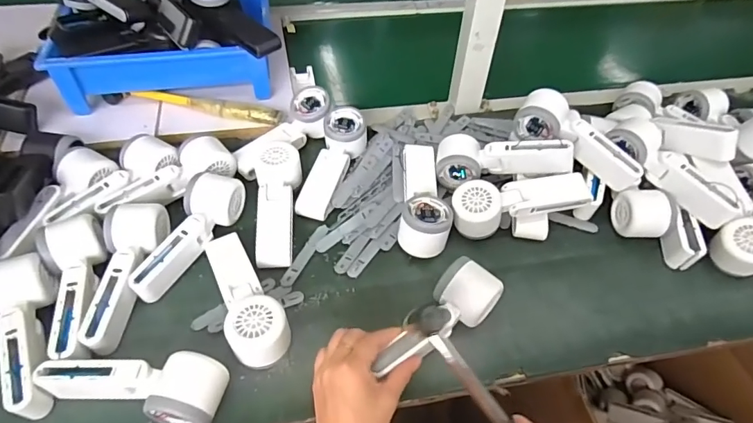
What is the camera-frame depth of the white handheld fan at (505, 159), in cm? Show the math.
Opposite edges: (436, 160), (574, 160)
Physical size parallel to the image plane ≈ 17.9 cm
Apparent size = 574 − 436 = 138 px
Focal length ≈ 460 px
Distance from the camera = focal length × physical size / apparent size = 460 × 17.9 / 138 = 59.7 cm
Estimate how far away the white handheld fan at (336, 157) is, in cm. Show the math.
Opposite edges: (354, 107), (315, 219)
Physical size parallel to the image plane ≈ 16.0 cm
Apparent size = √((354 − 315)² + (219 − 107)²) = 119 px
Distance from the camera = focal length × physical size / apparent size = 460 × 16.0 / 119 = 61.8 cm
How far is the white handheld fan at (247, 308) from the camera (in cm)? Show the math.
Opposite edges: (213, 239), (275, 363)
Physical size parallel to the image plane ≈ 14.6 cm
Apparent size = √((275 − 213)² + (363 − 239)²) = 139 px
Distance from the camera = focal length × physical size / apparent size = 460 × 14.6 / 139 = 48.3 cm
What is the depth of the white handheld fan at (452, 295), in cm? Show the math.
Opposite edges: (478, 263), (379, 378)
Physical size parallel to the image plane ≈ 15.4 cm
Apparent size = √((478 − 379)² + (378 − 263)²) = 152 px
Distance from the camera = focal length × physical size / apparent size = 460 × 15.4 / 152 = 46.6 cm
